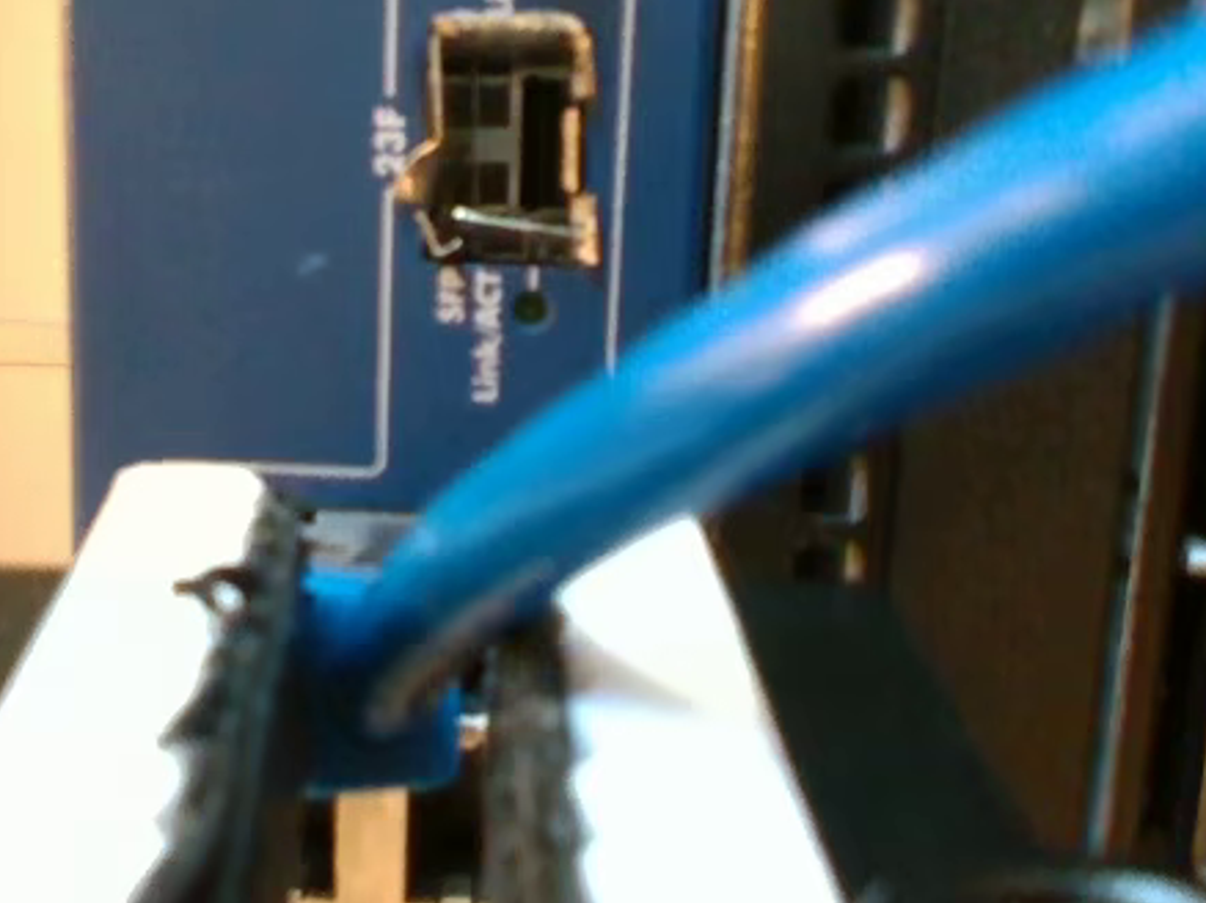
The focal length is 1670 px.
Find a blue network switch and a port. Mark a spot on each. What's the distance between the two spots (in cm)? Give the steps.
Blue network switch: pixel (400, 92), depth ~ 11.0 cm
Port: pixel (496, 194), depth ~ 11.2 cm
Difference in the image plane ~ 0.9 cm
Depth difference = 11.2 - 11.0 = 0.2 cm
Straight-line distance = sqrt(difference in the image plane**2 + depth difference**2) = sqrt(0.9**2 + 0.2**2) = 0.9 cm
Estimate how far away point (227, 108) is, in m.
0.111
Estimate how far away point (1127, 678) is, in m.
0.106
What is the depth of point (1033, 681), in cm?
10.7
